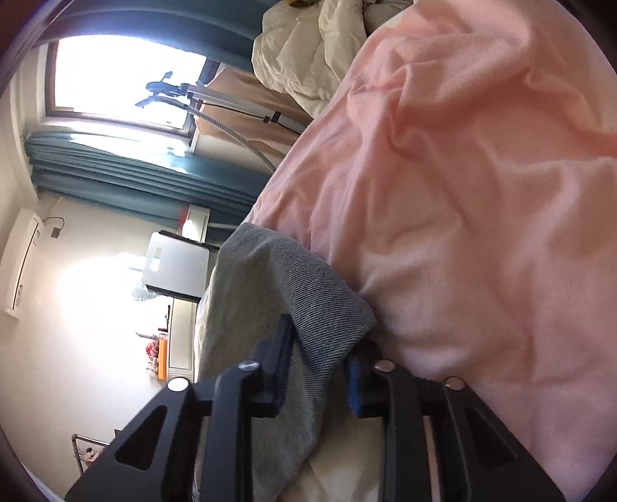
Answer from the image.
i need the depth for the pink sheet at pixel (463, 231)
around 3.1 inches
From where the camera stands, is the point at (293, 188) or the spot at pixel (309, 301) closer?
the spot at pixel (309, 301)
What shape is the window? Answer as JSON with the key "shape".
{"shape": "rectangular"}
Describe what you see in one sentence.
A black gripper is at a fold of grey fabric beside a large pink cloth, in a room with a bright window, blue curtains and white walls that appears tilted sideways.
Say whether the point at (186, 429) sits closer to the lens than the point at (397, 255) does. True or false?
true
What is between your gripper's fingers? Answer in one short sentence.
A fold of grey fabric is between the gripper's fingers.
